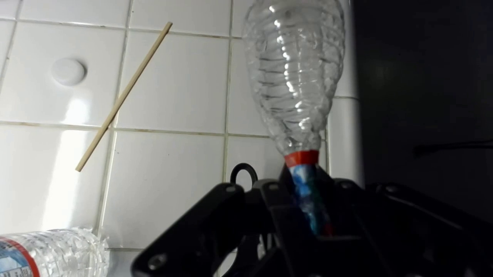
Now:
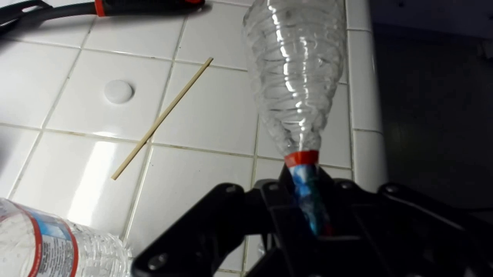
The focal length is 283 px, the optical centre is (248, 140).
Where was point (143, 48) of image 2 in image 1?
[89, 15]
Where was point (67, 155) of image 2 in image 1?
[23, 149]
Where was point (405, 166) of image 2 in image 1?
[387, 107]
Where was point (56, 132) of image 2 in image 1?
[6, 124]
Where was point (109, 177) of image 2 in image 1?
[73, 169]
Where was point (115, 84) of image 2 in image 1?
[63, 64]
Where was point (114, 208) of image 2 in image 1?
[83, 201]
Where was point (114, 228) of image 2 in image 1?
[86, 221]
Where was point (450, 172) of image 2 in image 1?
[429, 110]
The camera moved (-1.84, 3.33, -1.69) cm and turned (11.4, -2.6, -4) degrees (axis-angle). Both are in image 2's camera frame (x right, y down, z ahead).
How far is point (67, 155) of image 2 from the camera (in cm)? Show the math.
In image 1: (23, 149)
Lens distortion: small
With the camera's turn undone = (23, 149) rotated by (-11.4, 2.6, 4) degrees = (37, 190)
Disparity in y = 190 - 155 = 35 px
Pixels from centre = 190 - 140 = 50 px
Depth = (focal length * move down - pixels from centre * move ahead) / disparity = (283 * 3.33 - 50 * (-1.69)) / 35 = (942.39 - (-84.5)) / 35 = 1026.89 / 35 = 29.3 cm
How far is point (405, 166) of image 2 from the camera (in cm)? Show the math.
In image 1: (387, 107)
Lens distortion: small
With the camera's turn undone = (387, 107) rotated by (-11.4, 2.6, 4) degrees = (403, 174)
Disparity in y = 174 - 166 = 8 px, too small to triangulate
Depth ≈ 127.6 cm
